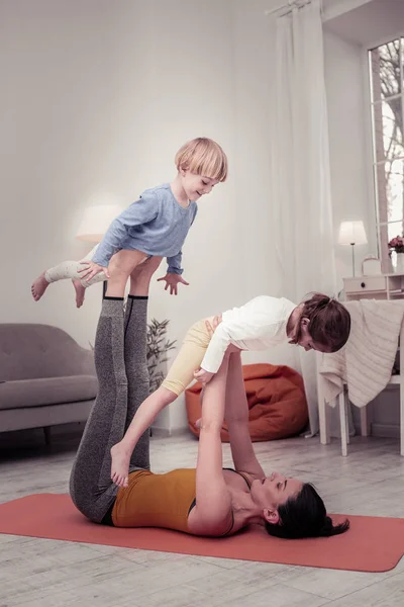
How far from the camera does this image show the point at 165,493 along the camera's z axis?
7.17 feet

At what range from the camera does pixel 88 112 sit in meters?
5.28

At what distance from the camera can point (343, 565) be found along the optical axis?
1823mm

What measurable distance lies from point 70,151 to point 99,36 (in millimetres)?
995

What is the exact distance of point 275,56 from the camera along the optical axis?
501 centimetres

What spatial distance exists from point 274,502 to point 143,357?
2.74ft

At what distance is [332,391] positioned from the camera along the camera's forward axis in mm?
3900

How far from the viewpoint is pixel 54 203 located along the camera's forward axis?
5062 mm

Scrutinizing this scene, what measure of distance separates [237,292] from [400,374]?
185 cm

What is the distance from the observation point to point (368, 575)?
1755 mm

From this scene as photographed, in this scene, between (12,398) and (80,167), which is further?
(80,167)

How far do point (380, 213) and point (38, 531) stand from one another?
3.45 m

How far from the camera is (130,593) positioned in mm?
1700

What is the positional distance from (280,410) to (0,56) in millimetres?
3212

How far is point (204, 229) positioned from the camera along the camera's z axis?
5.11 meters

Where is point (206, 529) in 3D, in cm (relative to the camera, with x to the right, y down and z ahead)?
(1, 70, 210)

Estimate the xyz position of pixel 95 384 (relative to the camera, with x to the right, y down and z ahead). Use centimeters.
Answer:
(-65, 50, 412)

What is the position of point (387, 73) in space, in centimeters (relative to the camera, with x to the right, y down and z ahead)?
(134, -166, 486)

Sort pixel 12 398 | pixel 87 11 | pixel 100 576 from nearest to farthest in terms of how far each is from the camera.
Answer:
1. pixel 100 576
2. pixel 12 398
3. pixel 87 11

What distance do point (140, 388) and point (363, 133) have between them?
10.6 ft

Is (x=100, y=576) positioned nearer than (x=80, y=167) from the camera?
Yes

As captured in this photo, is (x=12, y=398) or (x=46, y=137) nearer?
(x=12, y=398)

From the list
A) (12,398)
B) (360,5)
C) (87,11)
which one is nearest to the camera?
(12,398)
